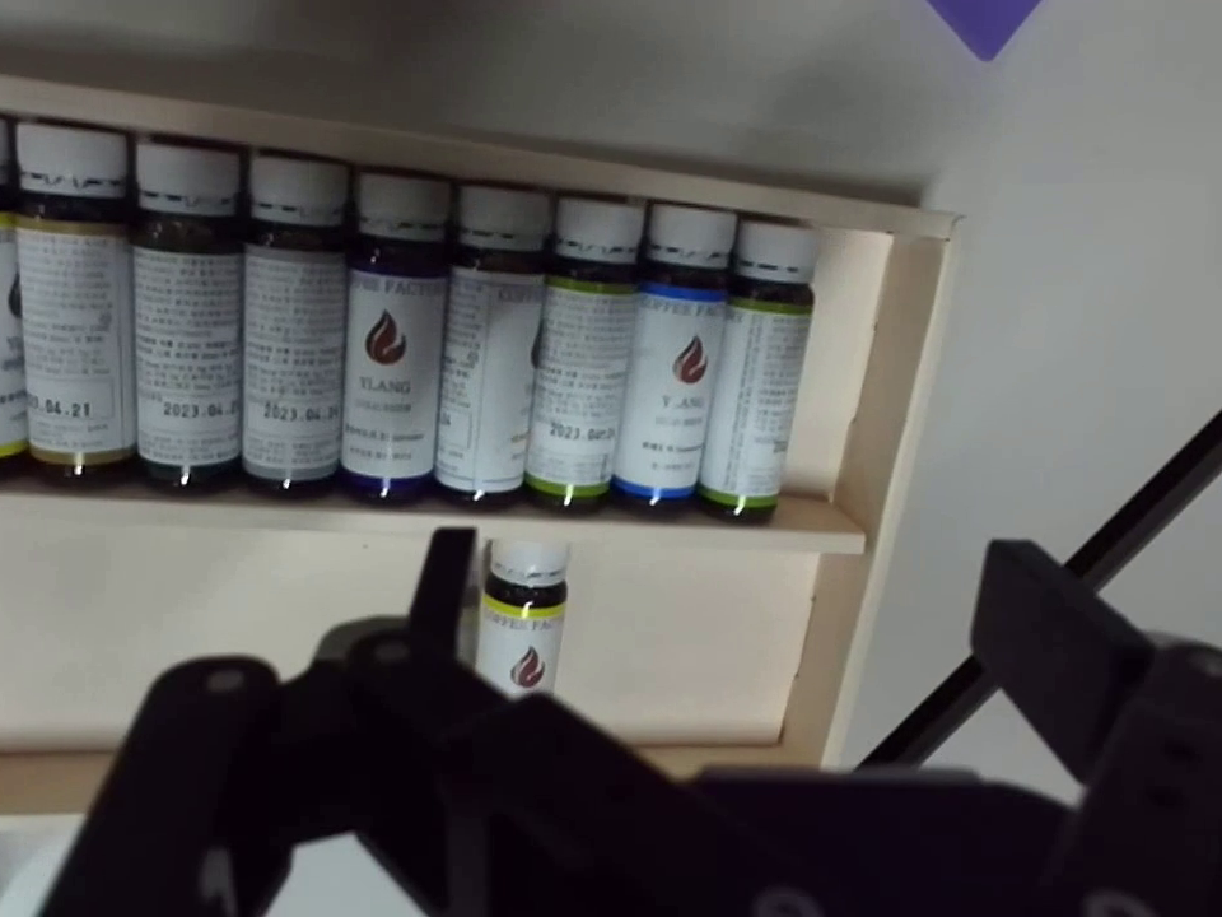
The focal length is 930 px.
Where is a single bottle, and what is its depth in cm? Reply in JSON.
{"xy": [521, 642], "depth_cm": 25.5}
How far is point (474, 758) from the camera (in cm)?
9.0
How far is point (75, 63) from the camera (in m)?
0.21
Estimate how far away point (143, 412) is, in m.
0.22
